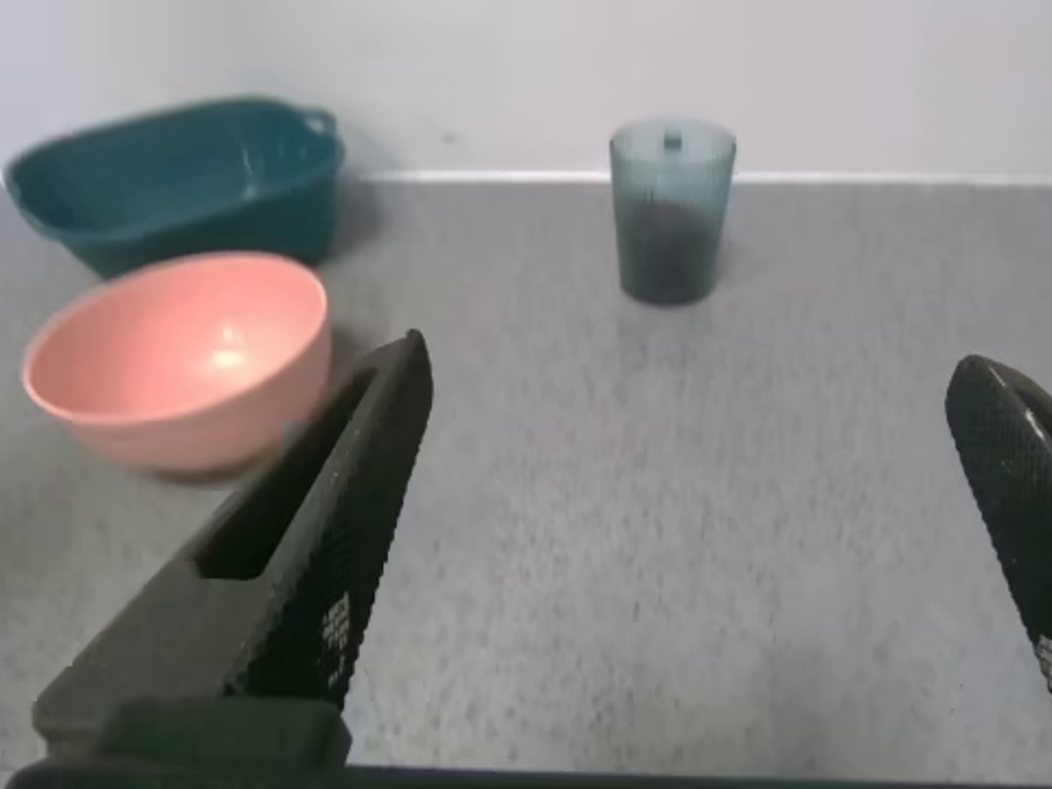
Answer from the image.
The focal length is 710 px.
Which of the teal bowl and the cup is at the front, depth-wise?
cup
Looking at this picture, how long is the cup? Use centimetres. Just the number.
13.3
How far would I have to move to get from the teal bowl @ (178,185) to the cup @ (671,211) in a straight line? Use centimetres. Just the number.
43.4
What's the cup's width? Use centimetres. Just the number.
7.5
